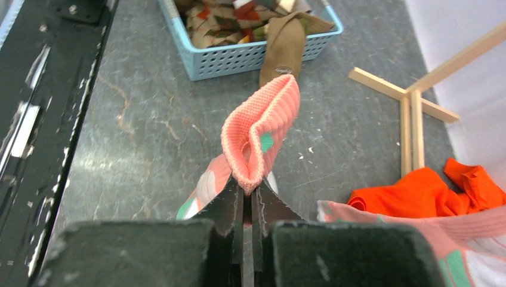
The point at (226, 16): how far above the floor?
0.082 m
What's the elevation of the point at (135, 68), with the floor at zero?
0.000 m
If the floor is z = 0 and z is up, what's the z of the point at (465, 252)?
0.192 m
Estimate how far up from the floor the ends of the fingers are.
0.228 m
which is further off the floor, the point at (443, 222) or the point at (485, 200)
the point at (443, 222)
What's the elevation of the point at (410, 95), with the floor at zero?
0.027 m
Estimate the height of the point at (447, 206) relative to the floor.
0.044 m
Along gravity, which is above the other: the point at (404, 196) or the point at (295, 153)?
the point at (404, 196)
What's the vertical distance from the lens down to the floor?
0.367 m
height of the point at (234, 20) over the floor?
0.082 m
